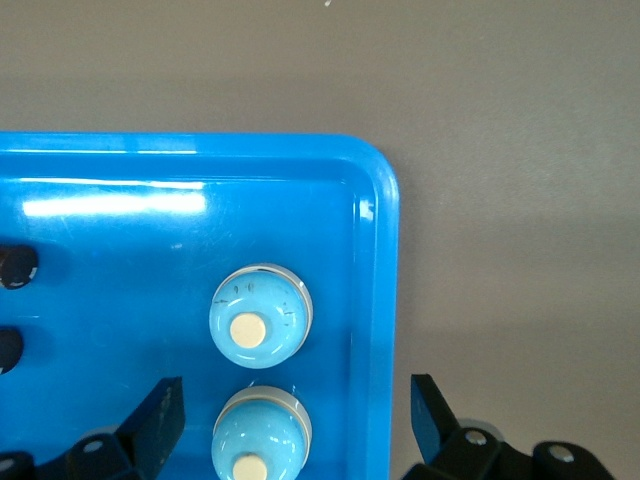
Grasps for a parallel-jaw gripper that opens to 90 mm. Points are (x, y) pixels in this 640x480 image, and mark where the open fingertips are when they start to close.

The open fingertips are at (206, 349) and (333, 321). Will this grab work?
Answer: Yes

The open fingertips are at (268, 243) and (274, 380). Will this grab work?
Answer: Yes

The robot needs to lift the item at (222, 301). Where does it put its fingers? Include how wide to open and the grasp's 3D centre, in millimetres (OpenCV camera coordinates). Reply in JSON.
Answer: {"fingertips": [[212, 266], [314, 354]], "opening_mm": 84, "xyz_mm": [-37, 43, 242]}

